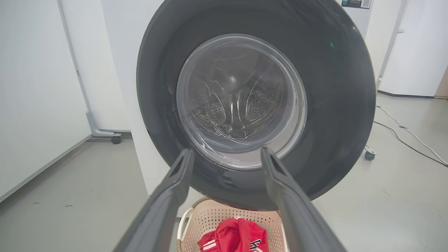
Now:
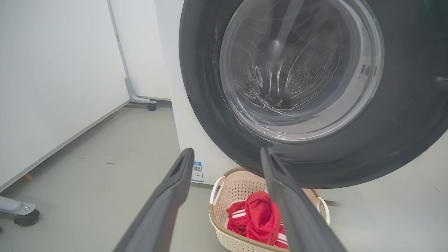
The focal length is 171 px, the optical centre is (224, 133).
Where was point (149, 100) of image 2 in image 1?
[114, 133]
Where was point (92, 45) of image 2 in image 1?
[49, 82]
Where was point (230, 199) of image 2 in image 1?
[201, 230]
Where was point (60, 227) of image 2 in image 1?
out of view
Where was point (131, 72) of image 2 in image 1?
[93, 107]
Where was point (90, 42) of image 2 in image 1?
[47, 80]
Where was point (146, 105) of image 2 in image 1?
[110, 138]
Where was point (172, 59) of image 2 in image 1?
[130, 100]
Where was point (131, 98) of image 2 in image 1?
[93, 133]
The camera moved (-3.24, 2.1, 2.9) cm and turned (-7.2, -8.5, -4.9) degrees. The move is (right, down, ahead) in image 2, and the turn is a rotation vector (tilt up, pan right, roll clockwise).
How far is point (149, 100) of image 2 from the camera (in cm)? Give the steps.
Same point in image 1: (114, 133)
Lens distortion: small
Corrected for the turn = (114, 133) rotated by (7.2, 8.5, 4.9) degrees = (147, 104)
Shift in y = 104 − 100 = 4 px, too small to triangulate
Depth by eye ≈ 100.7 cm
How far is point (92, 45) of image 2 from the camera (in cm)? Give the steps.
Same point in image 1: (49, 82)
Lens distortion: too large to triangulate
Depth by eye ≈ 73.4 cm
